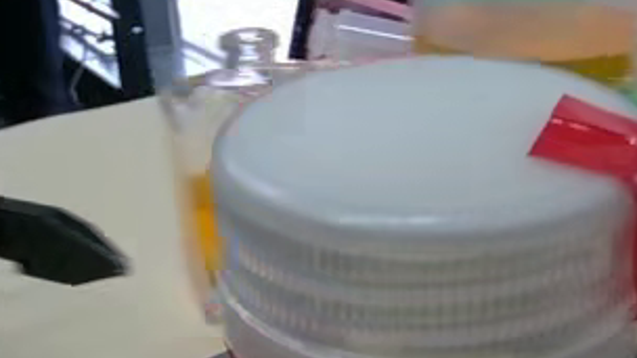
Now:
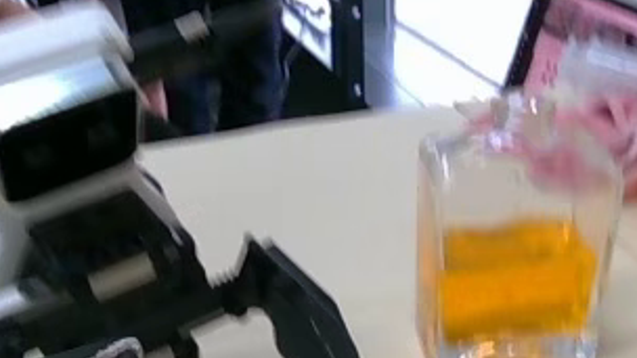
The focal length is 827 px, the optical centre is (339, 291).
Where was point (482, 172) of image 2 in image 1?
[220, 105]
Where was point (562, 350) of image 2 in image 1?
hidden
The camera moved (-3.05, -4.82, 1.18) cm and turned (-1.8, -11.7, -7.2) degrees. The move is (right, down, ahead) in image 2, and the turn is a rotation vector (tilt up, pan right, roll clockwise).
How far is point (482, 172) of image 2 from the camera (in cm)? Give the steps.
In image 1: (220, 105)
Lens distortion: small
Corrected for the turn = (220, 105) rotated by (1.8, 11.7, 7.2) degrees = (415, 76)
Parallax in y = 76 - 172 = -96 px
Pixels from centre = 76 - 291 = -215 px
Depth = (focal length * move down - pixels from centre * move ahead) / parallax = (827 * (-4.82) - (-215) * 1.18) / (-96) = (-3986.14 - (-253.7)) / (-96) = -3732.44 / (-96) = 38.9 cm
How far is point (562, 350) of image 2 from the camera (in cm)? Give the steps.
In image 1: hidden, so can't triangulate
Depth ≈ 43.0 cm
